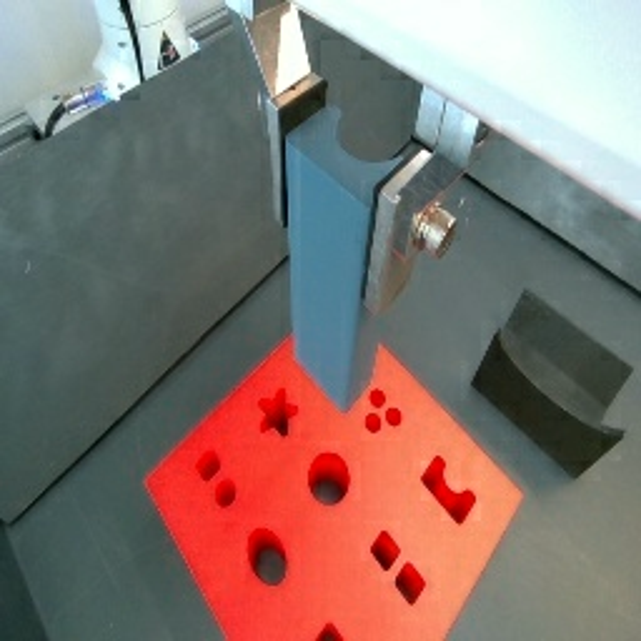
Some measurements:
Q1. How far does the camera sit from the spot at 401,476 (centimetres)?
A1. about 33.4 centimetres

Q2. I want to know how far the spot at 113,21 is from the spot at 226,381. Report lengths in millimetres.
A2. about 376 millimetres

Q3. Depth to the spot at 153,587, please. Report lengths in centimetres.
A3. about 34.0 centimetres

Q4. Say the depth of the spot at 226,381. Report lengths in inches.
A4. about 16.9 inches

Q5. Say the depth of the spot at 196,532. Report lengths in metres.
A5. about 0.313 metres

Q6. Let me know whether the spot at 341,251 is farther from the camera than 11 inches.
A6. no

